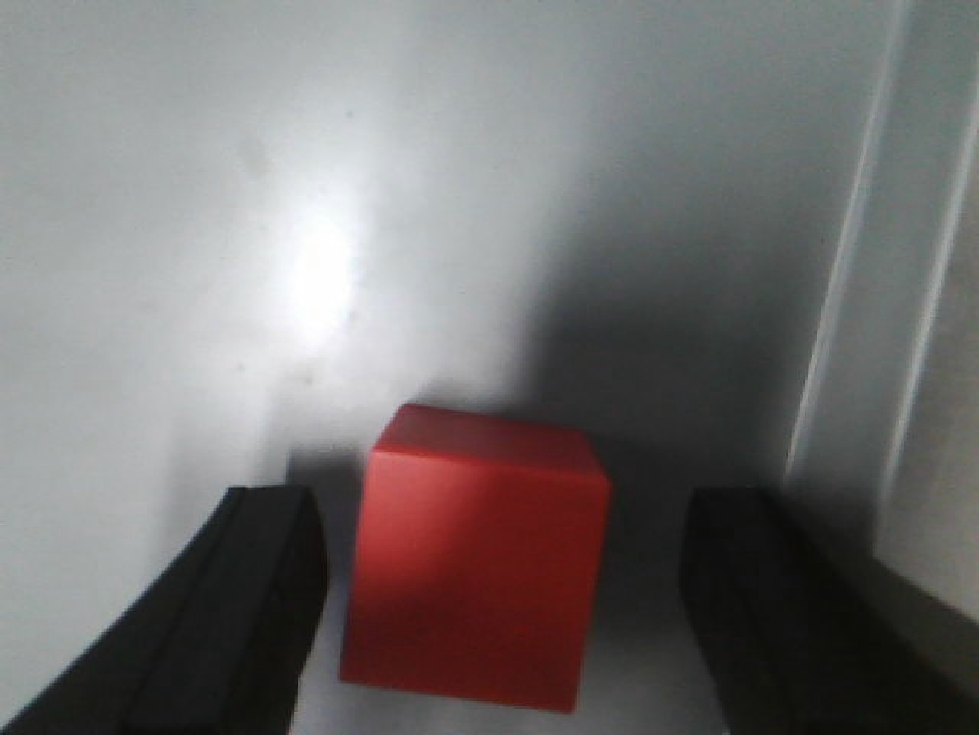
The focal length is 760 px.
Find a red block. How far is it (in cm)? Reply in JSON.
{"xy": [484, 512], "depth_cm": 11.2}
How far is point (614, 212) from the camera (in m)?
0.144
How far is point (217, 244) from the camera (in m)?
0.146
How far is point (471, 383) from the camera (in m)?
0.147
